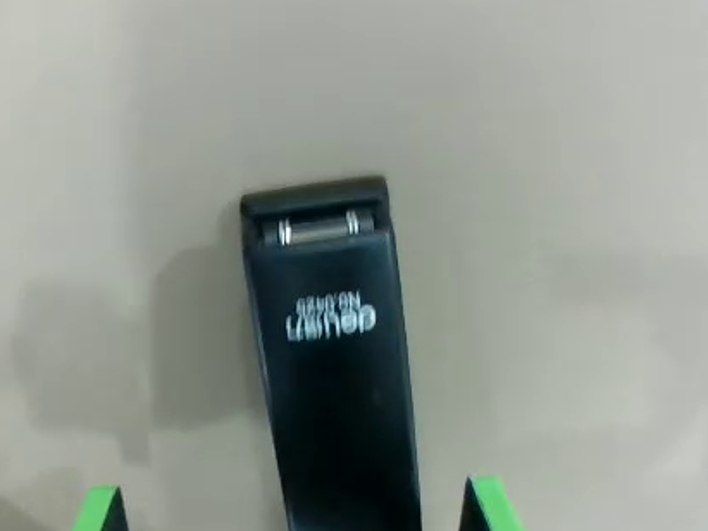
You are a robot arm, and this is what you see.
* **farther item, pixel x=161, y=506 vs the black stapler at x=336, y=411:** pixel x=161, y=506
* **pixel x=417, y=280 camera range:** 15 centimeters
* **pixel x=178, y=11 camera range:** 12 centimeters
